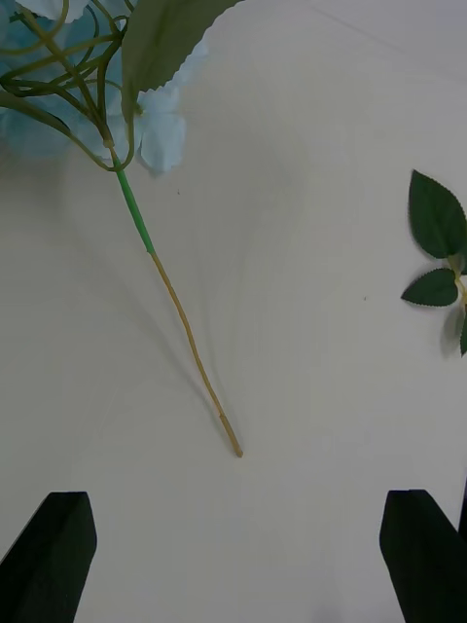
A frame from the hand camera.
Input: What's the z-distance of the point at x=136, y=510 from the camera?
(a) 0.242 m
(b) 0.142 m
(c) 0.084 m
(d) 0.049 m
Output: a
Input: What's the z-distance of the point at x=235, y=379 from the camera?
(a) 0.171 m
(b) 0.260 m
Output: b
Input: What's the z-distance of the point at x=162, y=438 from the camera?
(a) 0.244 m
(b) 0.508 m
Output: a
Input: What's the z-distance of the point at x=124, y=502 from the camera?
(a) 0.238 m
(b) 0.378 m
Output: a
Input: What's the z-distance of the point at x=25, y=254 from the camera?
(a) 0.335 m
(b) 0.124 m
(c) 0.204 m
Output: c
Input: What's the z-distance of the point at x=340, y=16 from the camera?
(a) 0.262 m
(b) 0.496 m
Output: a
